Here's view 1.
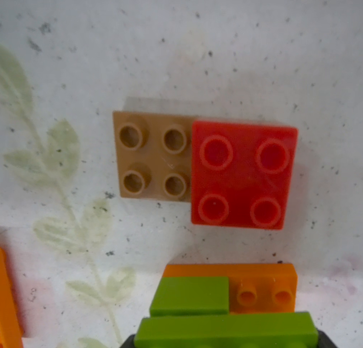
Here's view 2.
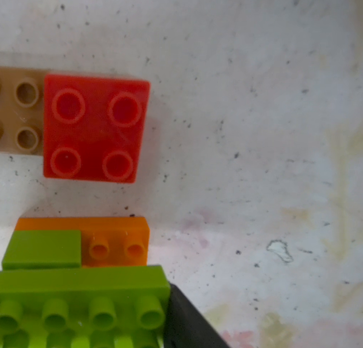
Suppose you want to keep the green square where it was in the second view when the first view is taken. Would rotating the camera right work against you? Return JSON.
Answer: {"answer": "no"}
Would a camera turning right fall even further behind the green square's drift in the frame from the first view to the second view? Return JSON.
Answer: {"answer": "yes"}
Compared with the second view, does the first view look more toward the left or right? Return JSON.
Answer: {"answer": "left"}
